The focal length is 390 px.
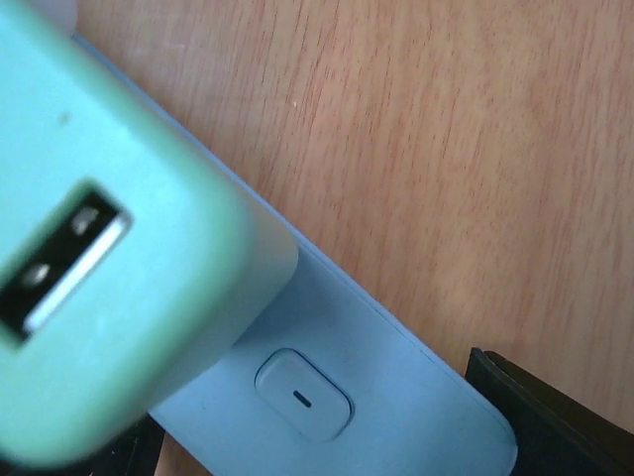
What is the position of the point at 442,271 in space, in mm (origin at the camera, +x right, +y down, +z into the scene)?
(33, 9, 99)

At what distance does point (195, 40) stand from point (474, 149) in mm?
80

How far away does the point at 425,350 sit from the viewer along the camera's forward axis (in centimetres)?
7.5

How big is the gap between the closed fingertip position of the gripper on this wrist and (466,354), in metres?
0.038

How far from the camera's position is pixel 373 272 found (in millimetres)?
100

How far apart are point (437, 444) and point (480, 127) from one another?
7.7 cm

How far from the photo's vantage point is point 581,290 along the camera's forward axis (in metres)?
0.098

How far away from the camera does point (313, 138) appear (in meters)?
0.102

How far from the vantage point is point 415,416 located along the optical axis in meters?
0.073

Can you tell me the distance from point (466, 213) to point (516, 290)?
23mm

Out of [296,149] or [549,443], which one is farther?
[296,149]

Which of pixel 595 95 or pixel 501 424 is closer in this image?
pixel 501 424

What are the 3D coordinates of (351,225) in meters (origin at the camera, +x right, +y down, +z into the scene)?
(0.010, -0.002, 0.101)

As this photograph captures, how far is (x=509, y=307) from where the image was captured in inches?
3.87

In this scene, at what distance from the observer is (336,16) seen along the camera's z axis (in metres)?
0.105

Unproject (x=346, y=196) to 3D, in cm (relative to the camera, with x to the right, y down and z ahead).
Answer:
(0.8, -1.0, 10.1)

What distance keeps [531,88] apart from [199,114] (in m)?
0.088

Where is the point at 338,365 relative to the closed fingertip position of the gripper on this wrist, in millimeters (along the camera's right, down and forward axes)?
(4, -9, -22)

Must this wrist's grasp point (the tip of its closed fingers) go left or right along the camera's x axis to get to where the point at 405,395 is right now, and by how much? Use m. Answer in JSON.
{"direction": "right", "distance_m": 0.017}

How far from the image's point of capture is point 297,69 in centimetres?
10.4

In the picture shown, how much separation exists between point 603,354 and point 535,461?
0.049 metres

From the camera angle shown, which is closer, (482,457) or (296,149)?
(482,457)

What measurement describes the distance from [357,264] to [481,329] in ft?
0.117

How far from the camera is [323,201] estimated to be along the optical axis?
0.332 ft
